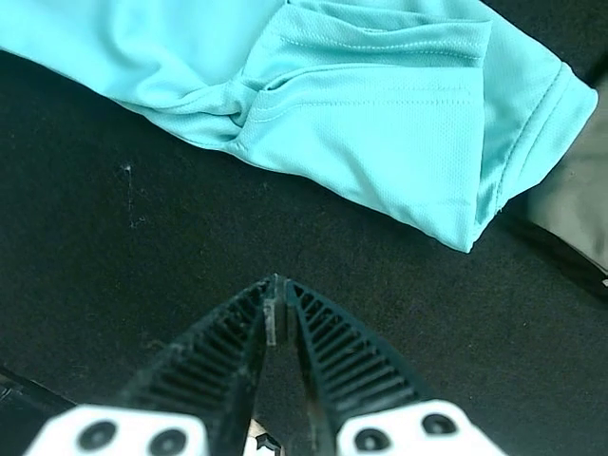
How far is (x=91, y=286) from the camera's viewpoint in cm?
26.7

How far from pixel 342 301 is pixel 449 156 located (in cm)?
11.0

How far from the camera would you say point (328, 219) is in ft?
0.846

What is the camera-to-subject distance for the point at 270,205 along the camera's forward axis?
0.837 feet

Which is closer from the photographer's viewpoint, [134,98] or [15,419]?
[134,98]

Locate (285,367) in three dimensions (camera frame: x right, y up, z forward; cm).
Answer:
(-0.9, -9.5, 28.1)

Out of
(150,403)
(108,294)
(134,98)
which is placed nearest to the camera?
(150,403)

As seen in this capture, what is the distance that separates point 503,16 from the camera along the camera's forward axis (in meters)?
0.231

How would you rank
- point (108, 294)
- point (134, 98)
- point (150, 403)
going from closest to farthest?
point (150, 403) → point (134, 98) → point (108, 294)

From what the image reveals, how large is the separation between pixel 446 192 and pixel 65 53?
0.672 ft

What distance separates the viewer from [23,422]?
277 mm

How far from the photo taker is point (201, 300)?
0.270 m

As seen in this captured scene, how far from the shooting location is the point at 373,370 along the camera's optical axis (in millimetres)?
92

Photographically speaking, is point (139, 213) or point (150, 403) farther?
point (139, 213)

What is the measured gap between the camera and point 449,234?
22.6 centimetres

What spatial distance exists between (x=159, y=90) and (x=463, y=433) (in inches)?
8.06

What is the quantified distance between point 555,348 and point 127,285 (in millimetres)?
278

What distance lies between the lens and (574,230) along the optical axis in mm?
230

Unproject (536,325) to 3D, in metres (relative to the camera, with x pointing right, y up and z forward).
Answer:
(0.153, -0.067, 0.280)

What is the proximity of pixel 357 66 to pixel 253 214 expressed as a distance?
0.101 meters

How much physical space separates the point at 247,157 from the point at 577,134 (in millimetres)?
174

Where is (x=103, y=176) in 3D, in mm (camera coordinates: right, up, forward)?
(-113, 26, 251)
